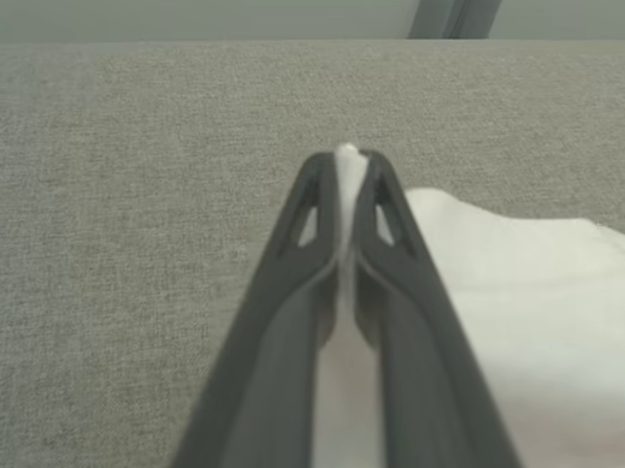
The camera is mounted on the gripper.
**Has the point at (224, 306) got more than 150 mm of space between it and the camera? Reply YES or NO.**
YES

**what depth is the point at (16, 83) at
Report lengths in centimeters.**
27.3 cm

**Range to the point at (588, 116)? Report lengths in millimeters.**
310 mm

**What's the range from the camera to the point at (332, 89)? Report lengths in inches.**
11.7 in

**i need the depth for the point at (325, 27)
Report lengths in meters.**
0.635 m

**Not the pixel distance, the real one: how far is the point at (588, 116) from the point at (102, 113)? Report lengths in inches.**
9.8 in

